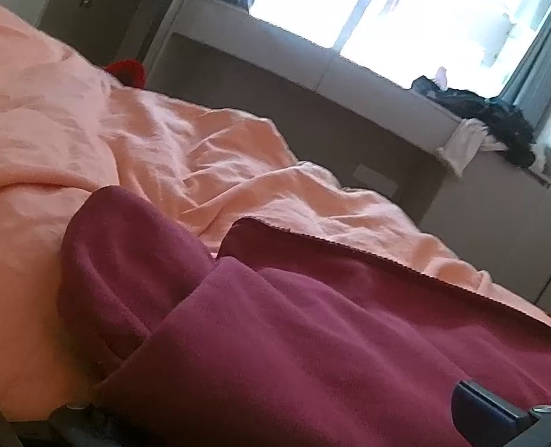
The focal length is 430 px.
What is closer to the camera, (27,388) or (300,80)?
(27,388)

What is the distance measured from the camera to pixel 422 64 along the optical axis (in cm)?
253.2

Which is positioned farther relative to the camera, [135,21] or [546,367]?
[135,21]

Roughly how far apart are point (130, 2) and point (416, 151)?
1.81 meters

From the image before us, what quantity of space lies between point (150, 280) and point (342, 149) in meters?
2.24

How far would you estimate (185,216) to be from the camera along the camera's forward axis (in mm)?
412

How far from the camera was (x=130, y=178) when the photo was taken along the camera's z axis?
41.3 centimetres

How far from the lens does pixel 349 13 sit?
2300 millimetres

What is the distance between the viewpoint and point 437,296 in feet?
1.07

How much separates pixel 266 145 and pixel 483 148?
1319 millimetres

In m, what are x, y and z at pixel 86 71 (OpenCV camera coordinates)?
(-0.353, -0.290, 0.722)

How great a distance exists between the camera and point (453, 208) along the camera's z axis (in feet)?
5.89

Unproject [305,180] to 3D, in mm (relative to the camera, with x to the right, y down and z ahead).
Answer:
(41, -60, 609)

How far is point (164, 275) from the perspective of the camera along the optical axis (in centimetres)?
16.1

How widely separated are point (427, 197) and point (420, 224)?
0.489 ft

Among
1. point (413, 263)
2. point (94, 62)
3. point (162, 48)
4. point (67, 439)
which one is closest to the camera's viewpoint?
point (67, 439)

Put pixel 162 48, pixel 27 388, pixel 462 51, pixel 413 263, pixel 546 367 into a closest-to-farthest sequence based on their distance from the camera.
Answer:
pixel 27 388 < pixel 546 367 < pixel 413 263 < pixel 162 48 < pixel 462 51

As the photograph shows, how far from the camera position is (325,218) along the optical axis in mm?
542

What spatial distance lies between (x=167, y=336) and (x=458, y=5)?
303.8cm

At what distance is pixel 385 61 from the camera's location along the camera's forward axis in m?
2.55

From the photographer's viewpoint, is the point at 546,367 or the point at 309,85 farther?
the point at 309,85

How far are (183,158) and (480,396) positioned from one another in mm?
512

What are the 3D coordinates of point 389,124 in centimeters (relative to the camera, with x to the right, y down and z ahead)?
(47.0, -42.7, 176.5)
